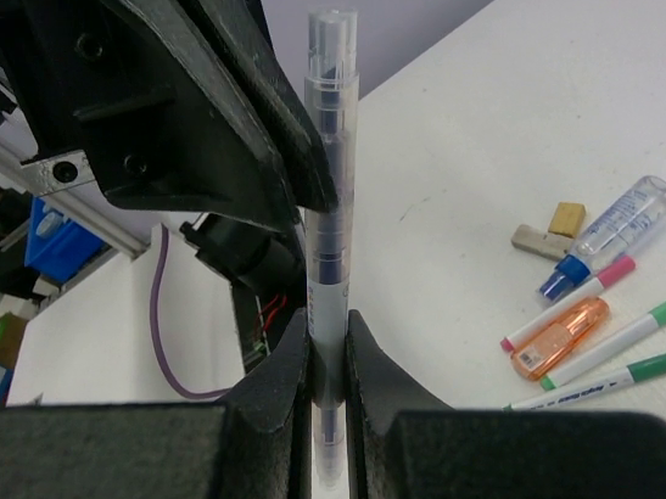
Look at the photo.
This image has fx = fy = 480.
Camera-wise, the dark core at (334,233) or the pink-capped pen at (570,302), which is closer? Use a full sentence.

Out of the dark core at (334,233) and the pink-capped pen at (570,302), closest to the camera is the dark core.

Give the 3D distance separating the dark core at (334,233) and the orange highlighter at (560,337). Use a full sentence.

Between the dark core at (334,233) and the orange highlighter at (560,337), the distance is 32.6 cm.

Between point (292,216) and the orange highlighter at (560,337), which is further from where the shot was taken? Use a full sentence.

Of the orange highlighter at (560,337) and point (292,216), the more remote from the camera is the orange highlighter at (560,337).

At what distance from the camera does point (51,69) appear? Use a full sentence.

The estimated depth of point (51,69) from the camera is 11.3 cm.

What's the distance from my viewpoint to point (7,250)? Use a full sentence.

Point (7,250) sits 152.0 cm from the camera.

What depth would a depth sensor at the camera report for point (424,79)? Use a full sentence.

The camera sees point (424,79) at a depth of 66.3 cm.

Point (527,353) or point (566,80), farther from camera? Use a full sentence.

Of point (527,353) and point (566,80), the one sitting further away is point (566,80).

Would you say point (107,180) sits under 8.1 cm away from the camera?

no

